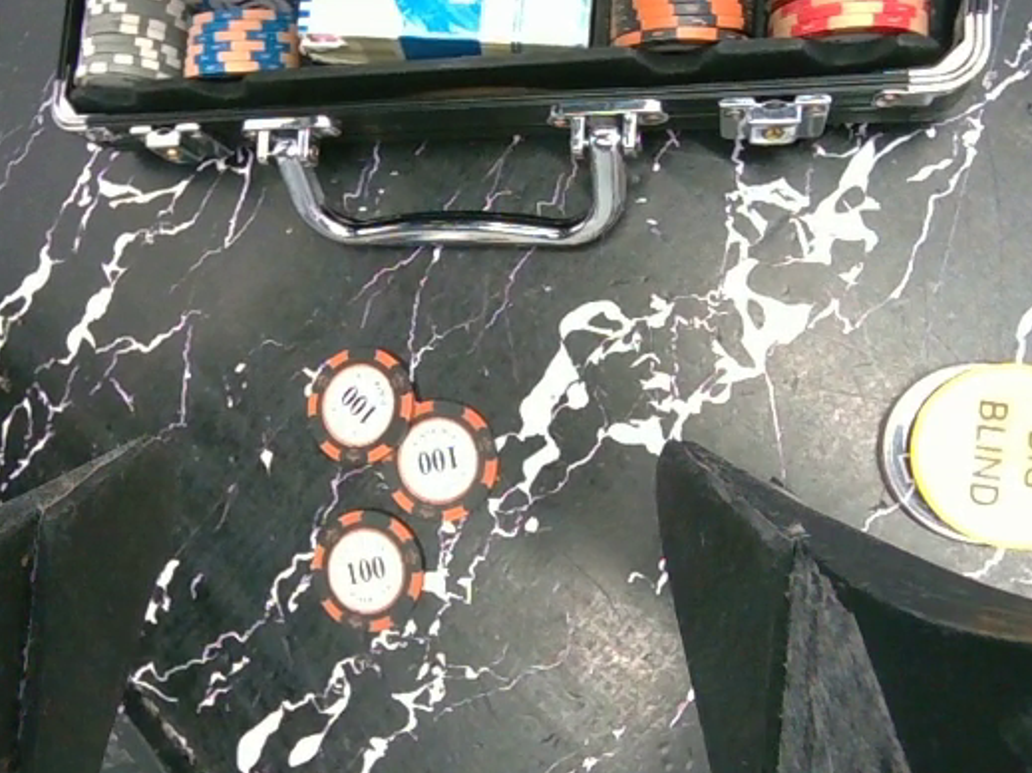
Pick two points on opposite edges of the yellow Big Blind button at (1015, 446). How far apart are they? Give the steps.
True size ≈ 4.8 cm
Edge pixels: (1015, 364), (1015, 547)
Size in pixels = 547 − 364 = 183 px
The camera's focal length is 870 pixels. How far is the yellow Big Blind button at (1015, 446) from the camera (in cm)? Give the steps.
Depth = focal length × true size / size in pixels = 870 × 4.8 / 183 = 22.8 cm
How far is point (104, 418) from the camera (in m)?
0.33
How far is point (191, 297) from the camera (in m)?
0.32
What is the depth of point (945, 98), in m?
0.22
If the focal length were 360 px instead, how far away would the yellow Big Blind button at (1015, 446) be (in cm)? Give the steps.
Depth = focal length × true size / size in pixels = 360 × 4.8 / 183 = 9.4 cm
